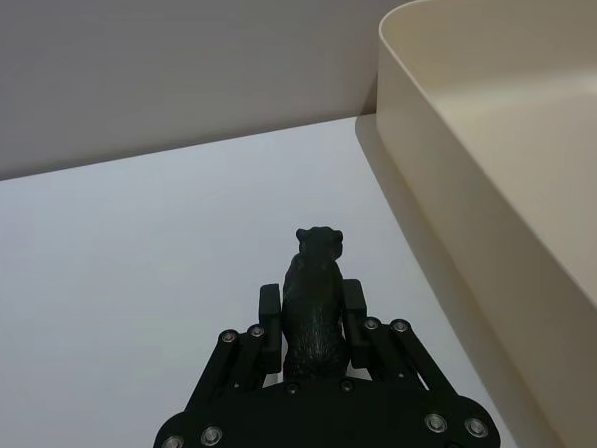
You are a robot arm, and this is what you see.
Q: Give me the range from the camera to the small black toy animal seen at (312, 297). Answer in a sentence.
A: Seen from the camera, the small black toy animal seen at (312, 297) lies at a depth of 15.7 centimeters.
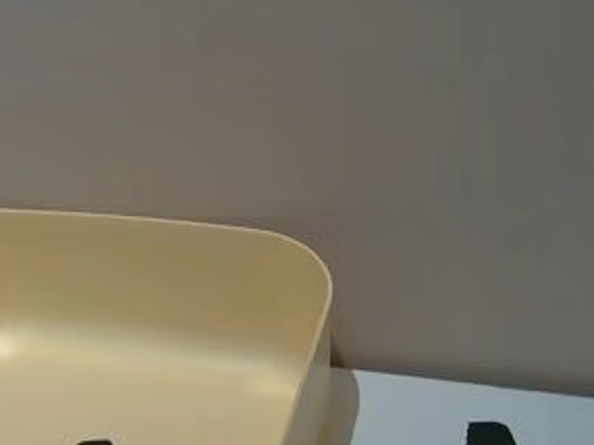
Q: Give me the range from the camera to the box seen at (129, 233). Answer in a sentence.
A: Seen from the camera, the box seen at (129, 233) lies at a depth of 41.4 centimeters.
